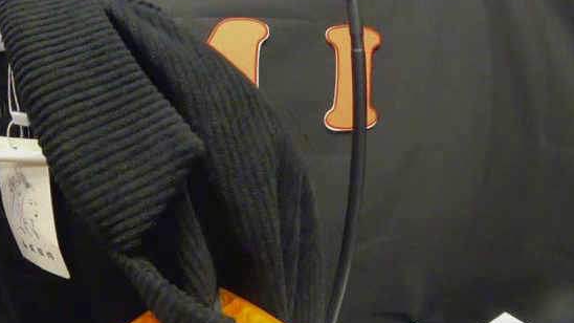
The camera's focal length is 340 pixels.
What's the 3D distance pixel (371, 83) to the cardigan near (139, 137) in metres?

0.897

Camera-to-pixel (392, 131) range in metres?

0.955

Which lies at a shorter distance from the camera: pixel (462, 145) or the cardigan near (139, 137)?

cardigan near (139, 137)

